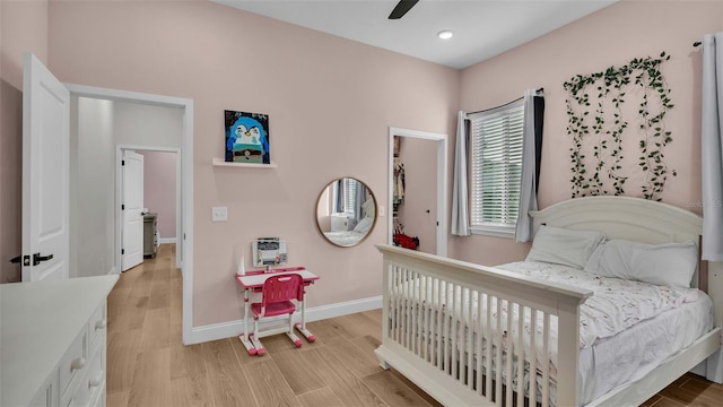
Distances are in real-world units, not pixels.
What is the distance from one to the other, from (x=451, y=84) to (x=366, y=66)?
130cm

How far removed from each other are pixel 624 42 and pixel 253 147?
3.35 metres

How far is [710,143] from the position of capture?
238cm

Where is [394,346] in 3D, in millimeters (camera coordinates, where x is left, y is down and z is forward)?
(-234, 1005, 2459)

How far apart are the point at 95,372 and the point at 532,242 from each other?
3.67 metres

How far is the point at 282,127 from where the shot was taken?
335 cm

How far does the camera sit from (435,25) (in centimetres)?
341

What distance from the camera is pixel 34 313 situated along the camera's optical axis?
3.77ft

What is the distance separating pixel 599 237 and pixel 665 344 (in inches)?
45.2

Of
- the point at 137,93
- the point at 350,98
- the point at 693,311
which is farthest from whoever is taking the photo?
the point at 350,98

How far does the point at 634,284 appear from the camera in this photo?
8.14ft

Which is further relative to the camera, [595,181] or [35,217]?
[595,181]

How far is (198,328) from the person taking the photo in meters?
2.99

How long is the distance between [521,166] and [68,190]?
13.3ft

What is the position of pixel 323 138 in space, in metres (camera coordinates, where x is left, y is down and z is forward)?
(0.39, -0.66, 3.57)

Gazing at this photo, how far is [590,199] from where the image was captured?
124 inches

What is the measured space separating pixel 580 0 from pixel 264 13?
2.76 metres

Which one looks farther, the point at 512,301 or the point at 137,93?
the point at 137,93

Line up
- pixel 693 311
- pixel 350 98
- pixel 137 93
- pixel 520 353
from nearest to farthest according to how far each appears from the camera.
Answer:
pixel 520 353
pixel 693 311
pixel 137 93
pixel 350 98

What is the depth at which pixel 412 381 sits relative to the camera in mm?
2203

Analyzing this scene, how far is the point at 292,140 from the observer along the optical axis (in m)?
3.40

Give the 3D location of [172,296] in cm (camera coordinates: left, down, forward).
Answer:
(230, 113, 425)

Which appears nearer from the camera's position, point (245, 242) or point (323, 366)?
point (323, 366)
